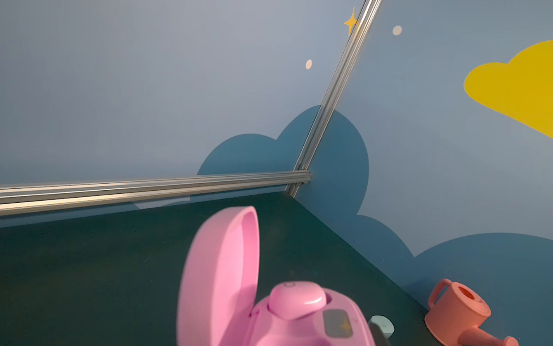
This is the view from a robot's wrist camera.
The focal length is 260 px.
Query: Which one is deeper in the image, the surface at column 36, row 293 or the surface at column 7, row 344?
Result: surface at column 36, row 293
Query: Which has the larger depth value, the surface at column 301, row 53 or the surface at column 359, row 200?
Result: surface at column 359, row 200
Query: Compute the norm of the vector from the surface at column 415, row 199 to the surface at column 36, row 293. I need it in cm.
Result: 78.1
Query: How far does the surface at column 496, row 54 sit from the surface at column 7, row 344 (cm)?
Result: 96.1
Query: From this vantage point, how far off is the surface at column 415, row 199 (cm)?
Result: 69.3
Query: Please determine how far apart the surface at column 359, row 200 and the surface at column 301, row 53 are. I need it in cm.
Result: 43.3
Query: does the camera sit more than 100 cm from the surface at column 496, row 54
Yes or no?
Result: no
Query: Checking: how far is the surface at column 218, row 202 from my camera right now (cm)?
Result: 70.8
